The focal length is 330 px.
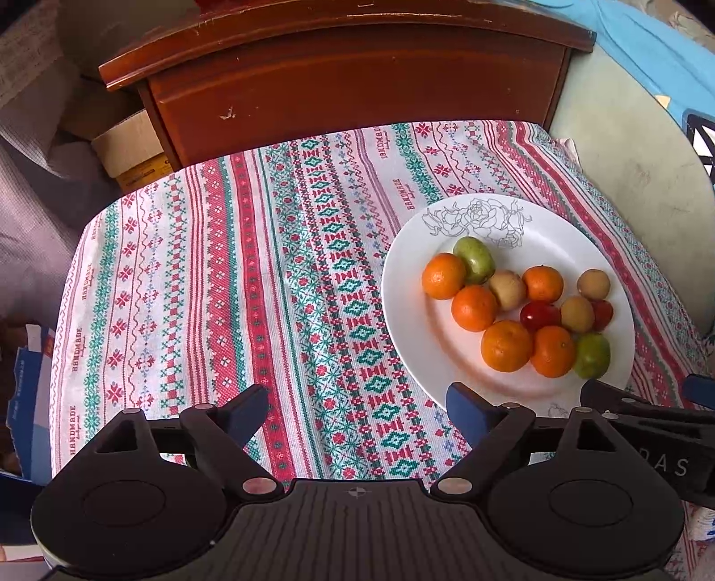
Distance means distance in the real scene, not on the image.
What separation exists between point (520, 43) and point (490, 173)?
0.160 metres

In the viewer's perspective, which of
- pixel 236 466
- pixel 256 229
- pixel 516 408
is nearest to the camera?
pixel 236 466

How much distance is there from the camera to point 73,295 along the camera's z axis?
247mm

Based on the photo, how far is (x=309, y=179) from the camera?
29.7 cm

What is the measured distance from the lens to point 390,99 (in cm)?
28.7

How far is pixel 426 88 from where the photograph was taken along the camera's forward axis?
0.927ft

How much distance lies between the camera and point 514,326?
0.633ft

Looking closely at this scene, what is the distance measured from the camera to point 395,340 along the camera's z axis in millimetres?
206

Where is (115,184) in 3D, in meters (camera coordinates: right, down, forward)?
(-0.381, -0.194, 0.390)

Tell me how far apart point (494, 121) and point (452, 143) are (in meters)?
0.070

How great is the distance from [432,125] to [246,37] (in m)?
0.214

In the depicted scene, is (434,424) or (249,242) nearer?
(434,424)

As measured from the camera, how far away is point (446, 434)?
0.621ft

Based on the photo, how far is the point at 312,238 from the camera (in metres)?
0.263

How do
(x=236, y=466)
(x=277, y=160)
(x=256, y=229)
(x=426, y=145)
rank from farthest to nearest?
(x=426, y=145) > (x=277, y=160) > (x=256, y=229) > (x=236, y=466)

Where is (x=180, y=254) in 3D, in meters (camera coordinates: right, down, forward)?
(-0.161, -0.049, 0.267)

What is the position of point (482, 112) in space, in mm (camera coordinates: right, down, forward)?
(143, -228, 320)

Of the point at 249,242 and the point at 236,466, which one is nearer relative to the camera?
the point at 236,466

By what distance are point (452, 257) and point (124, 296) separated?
27.9 cm

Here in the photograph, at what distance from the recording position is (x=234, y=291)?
244 millimetres

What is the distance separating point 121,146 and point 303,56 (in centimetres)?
30.5

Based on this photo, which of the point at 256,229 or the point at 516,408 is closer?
the point at 516,408

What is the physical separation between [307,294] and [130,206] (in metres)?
0.233
